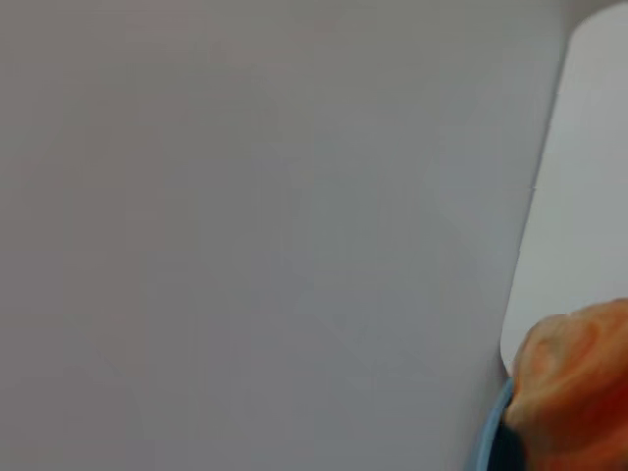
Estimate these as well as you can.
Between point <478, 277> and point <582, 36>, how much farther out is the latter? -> 16.3 cm.
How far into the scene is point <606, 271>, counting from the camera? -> 42.8 cm.
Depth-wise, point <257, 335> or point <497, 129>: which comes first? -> Point <257, 335>.
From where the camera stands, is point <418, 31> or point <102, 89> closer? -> Point <102, 89>.
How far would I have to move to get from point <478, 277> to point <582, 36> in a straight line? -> 32.0 cm.
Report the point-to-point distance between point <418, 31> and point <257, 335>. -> 26.5 cm.
